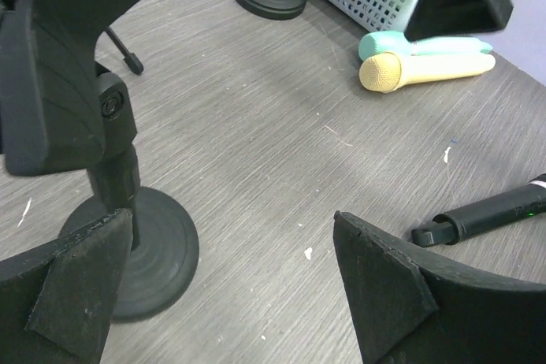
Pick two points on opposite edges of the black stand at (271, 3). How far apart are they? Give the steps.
Real size ~ 9.6 cm
Edges: (239, 3), (306, 3)
Size in pixels = 306 - 239 = 67 px
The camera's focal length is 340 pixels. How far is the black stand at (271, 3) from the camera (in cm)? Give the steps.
Distance from the camera = focal length * real size / size in pixels = 340 * 9.6 / 67 = 48.7 cm
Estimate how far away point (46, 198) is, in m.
0.28
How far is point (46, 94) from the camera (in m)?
0.08
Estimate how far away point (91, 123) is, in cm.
10.0
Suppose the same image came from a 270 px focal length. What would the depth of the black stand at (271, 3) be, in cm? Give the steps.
Distance from the camera = focal length * real size / size in pixels = 270 * 9.6 / 67 = 38.7 cm
